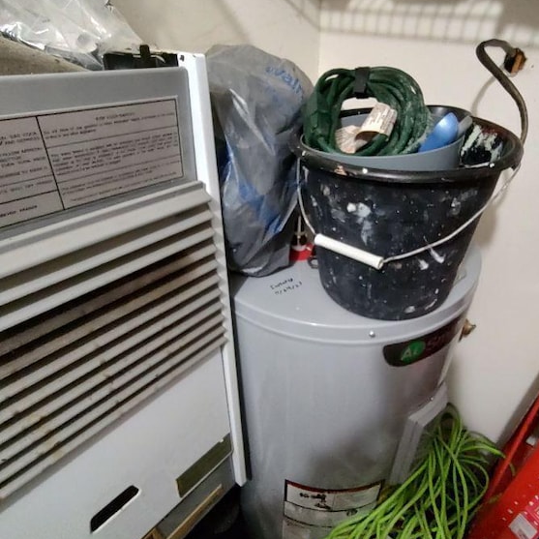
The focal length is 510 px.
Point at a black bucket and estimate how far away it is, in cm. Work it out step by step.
Location: (402, 222)
Endpoints: (320, 276), (525, 133)
Size in pixels = √((525 - 320)² + (276 - 133)²) = 250 px
Actual size ≈ 36.9 cm
Depth = focal length × actual size / size in pixels = 510 × 36.9 / 250 = 75.3 cm
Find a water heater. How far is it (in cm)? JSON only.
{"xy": [333, 399], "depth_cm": 89.1}
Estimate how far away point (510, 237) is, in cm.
121.5
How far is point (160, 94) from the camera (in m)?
0.629
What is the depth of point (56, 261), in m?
0.577
